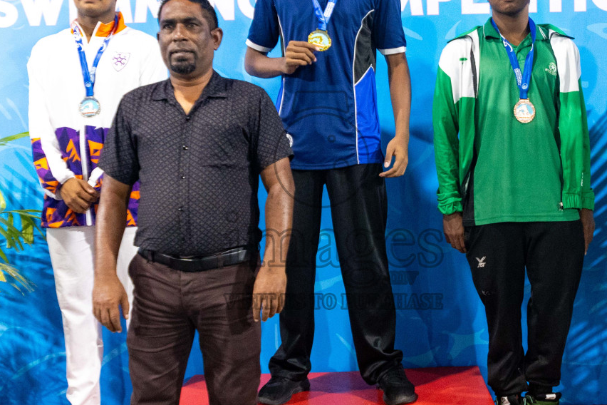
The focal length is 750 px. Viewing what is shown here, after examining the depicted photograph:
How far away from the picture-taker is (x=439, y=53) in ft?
11.5

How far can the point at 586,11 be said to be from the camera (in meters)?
3.42

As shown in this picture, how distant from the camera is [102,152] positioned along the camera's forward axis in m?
2.51

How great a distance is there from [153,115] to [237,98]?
273 mm

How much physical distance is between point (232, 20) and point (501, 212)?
1.58m

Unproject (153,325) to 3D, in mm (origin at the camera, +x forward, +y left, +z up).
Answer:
(2420, 475, -390)

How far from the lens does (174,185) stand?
2.38m

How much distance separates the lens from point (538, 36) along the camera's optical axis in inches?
113

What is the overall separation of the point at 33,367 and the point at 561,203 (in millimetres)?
2561

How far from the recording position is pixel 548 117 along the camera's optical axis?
284 centimetres

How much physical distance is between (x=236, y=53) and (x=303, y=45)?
89cm

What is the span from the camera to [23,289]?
3.69 m

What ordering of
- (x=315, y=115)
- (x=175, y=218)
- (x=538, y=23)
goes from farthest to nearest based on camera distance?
(x=538, y=23) → (x=315, y=115) → (x=175, y=218)

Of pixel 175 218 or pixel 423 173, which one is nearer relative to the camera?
pixel 175 218

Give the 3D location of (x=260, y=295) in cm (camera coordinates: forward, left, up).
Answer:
(240, 14, -29)

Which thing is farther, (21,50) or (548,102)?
(21,50)

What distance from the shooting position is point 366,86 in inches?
112

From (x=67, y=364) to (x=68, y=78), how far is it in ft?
3.80

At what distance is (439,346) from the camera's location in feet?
11.6

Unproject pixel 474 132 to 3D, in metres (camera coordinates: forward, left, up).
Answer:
(2.87, -0.65, 0.27)

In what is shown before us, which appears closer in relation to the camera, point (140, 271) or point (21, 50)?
point (140, 271)

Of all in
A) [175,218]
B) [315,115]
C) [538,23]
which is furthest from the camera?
[538,23]

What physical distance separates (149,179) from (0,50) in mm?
1698
